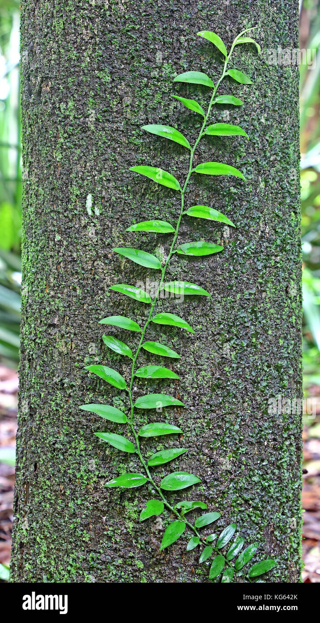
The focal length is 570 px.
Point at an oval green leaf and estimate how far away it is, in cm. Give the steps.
Position in the image: (158, 176)
Opposite edges: (130, 166), (179, 185)
Apparent span = sqrt((179 - 130)^2 + (185 - 166)^2) = 53 px
Physical span: about 4.8 cm
Depth = focal length * physical span / apparent span = 570 * 4.8 / 53 = 51.6 cm
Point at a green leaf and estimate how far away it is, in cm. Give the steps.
Position in the image: (218, 169)
Opposite edges: (195, 167), (241, 173)
Apparent span = sqrt((241 - 195)^2 + (173 - 167)^2) = 46 px
Physical span: about 4.4 cm
Depth = focal length * physical span / apparent span = 570 * 4.4 / 46 = 54.5 cm
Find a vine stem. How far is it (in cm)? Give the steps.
Position in the image: (155, 301)
Opposite edges: (167, 506), (241, 32)
Apparent span = sqrt((241 - 167)^2 + (506 - 32)^2) = 480 px
Physical span: about 44.9 cm
Depth = focal length * physical span / apparent span = 570 * 44.9 / 480 = 53.3 cm
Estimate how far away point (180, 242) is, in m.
0.542
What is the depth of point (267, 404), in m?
0.555
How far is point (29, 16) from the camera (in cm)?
57.8
